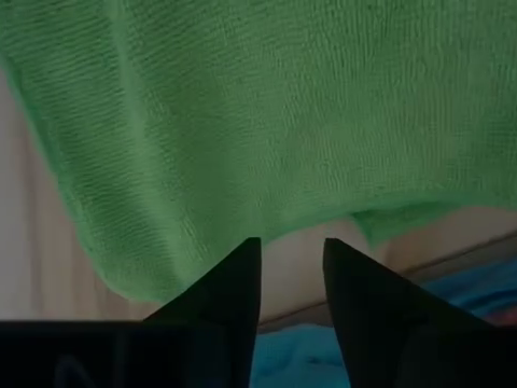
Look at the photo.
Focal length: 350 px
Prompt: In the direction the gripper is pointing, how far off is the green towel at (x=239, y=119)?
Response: Looks like 33 millimetres.

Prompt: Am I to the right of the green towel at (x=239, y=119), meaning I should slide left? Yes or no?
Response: Yes.

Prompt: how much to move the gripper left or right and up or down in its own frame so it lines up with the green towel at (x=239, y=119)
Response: It's 20 millimetres left and 39 millimetres up in the gripper's frame.

